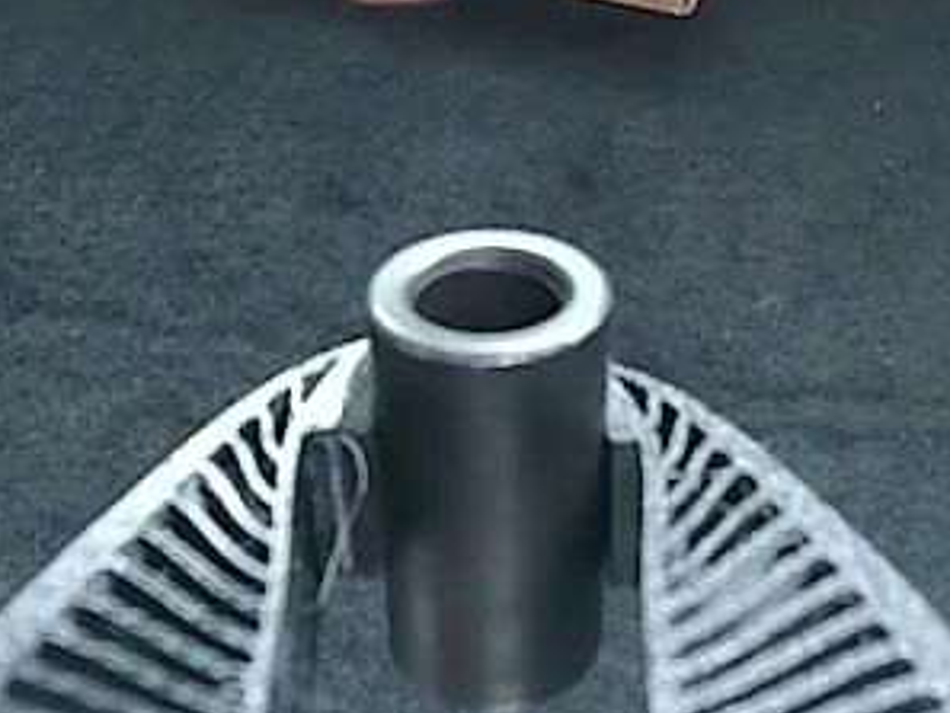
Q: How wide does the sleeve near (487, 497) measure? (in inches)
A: 0.8 in
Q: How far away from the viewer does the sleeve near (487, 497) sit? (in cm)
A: 11.6 cm
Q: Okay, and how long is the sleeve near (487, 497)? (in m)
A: 0.042 m
